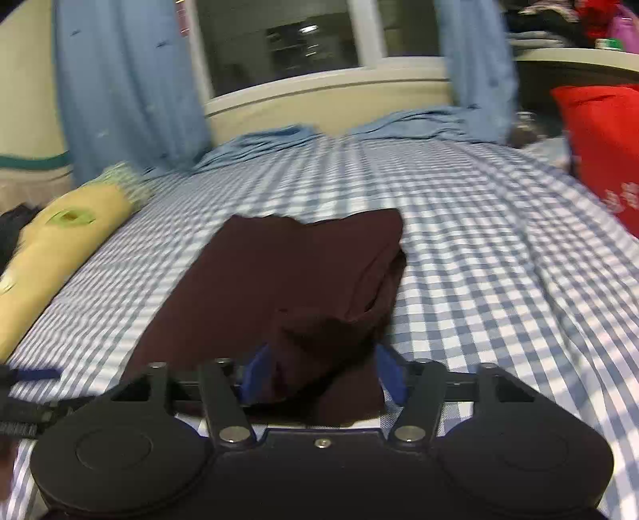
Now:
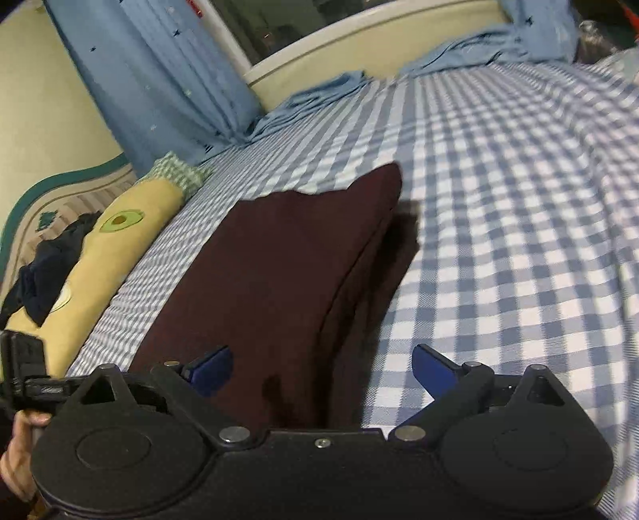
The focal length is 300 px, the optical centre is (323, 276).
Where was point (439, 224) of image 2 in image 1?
[418, 251]
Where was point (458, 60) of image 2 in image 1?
[402, 131]
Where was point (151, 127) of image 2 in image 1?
[99, 134]
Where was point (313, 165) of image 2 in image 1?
[285, 199]
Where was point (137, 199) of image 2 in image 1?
[88, 200]
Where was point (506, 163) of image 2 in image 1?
[457, 217]
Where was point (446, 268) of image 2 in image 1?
[431, 276]
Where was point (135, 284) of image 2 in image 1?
[88, 284]
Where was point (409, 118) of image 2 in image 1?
[368, 174]
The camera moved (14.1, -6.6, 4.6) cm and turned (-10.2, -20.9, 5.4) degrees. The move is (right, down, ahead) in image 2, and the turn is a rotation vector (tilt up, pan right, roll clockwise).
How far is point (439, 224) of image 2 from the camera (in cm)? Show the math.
Match in image 1: (418, 251)
Lens distortion: too large to triangulate
Depth ≈ 26.0 cm
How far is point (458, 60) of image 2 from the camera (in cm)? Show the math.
Match in image 1: (402, 131)
Lens distortion: too large to triangulate
Depth ≈ 69.6 cm
